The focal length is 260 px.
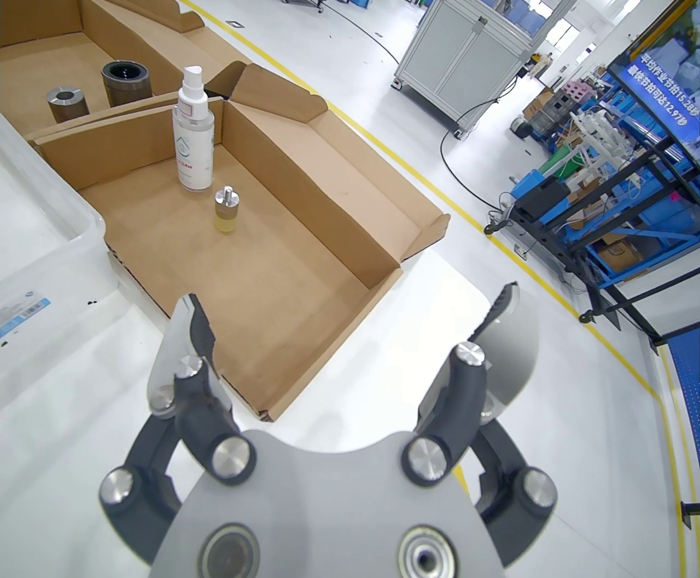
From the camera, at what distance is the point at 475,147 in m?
2.503

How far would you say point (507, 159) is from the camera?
8.946 feet

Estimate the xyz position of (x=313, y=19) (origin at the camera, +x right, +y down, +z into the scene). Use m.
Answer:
(-0.301, -2.849, 2.700)

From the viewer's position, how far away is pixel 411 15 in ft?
16.928

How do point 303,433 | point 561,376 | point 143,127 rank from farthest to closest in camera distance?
point 561,376
point 143,127
point 303,433

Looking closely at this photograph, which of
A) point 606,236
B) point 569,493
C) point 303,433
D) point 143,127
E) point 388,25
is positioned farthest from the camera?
point 388,25

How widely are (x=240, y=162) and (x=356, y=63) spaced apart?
292.1cm

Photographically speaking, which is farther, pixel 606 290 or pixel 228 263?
pixel 606 290

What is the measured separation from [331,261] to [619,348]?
8.581 ft

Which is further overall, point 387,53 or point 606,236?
point 387,53

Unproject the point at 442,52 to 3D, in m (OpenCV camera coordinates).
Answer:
(0.852, -1.896, 2.064)

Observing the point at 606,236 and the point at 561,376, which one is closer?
the point at 561,376

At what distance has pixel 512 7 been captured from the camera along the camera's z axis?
2064 mm

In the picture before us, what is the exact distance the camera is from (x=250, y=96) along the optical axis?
1.169 ft

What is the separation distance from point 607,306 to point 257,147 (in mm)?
2588

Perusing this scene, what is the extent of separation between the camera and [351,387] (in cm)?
28.7

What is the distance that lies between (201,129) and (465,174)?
89.35 inches

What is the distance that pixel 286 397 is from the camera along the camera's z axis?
211 millimetres

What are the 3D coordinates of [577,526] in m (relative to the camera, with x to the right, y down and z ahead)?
(1.014, 1.059, 0.961)

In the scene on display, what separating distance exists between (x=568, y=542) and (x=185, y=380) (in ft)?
5.441

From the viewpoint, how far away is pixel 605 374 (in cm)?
156.2

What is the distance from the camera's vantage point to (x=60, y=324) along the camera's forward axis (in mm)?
211

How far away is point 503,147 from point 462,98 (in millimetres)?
1142
